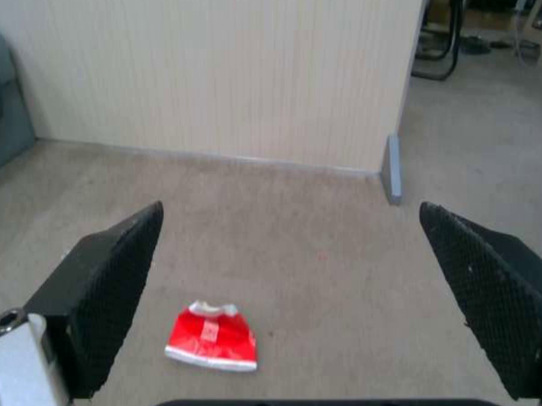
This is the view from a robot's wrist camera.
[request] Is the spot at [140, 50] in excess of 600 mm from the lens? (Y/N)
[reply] Y
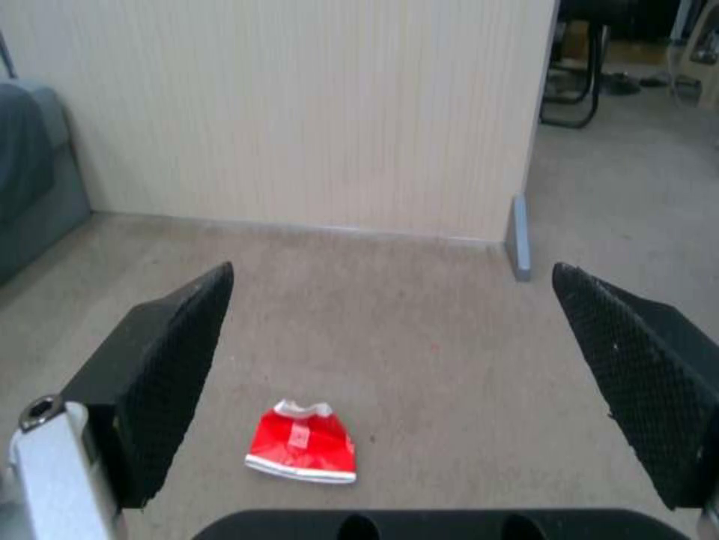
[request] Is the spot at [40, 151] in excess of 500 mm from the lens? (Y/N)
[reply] Y
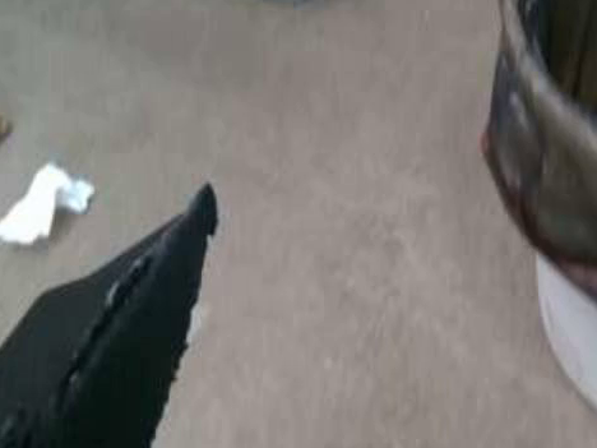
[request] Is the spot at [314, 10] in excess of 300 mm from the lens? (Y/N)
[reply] Y
